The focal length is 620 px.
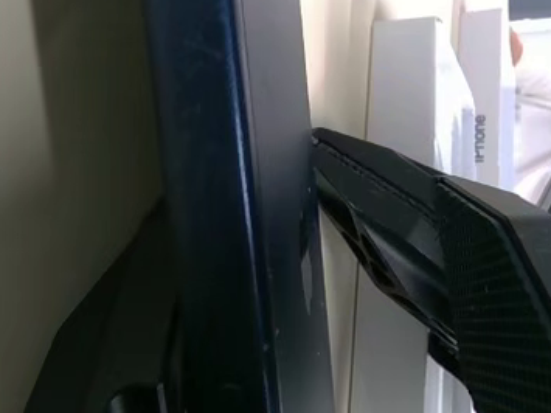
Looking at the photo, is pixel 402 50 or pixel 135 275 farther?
pixel 402 50

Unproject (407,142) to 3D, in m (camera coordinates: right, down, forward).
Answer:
(0.040, -0.019, 0.182)

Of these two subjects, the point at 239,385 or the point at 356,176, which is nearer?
the point at 239,385

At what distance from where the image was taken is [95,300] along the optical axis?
0.247 ft

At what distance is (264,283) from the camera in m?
0.063

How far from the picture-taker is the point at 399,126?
0.184 metres

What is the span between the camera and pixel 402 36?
0.186 metres

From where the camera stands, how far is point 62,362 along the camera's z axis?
0.068 metres

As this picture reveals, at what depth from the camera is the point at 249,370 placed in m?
0.064

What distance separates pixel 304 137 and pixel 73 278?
0.044 meters

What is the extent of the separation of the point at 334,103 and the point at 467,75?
0.205 metres

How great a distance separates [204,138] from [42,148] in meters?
0.022

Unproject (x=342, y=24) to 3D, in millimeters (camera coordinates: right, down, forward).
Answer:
(19, -51, 166)

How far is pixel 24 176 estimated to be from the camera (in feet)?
0.226

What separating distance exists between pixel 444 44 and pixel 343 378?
106 millimetres

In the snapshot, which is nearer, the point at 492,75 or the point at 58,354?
the point at 58,354

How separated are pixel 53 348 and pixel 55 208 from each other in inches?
0.62

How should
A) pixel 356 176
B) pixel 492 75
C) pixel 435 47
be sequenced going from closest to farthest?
pixel 356 176
pixel 435 47
pixel 492 75

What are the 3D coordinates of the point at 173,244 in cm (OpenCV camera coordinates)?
(-1.1, 0.4, 6.4)

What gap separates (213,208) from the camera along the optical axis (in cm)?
6.1

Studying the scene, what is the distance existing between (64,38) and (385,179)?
72 millimetres

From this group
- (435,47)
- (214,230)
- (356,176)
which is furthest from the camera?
(435,47)

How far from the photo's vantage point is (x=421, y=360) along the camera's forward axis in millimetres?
170
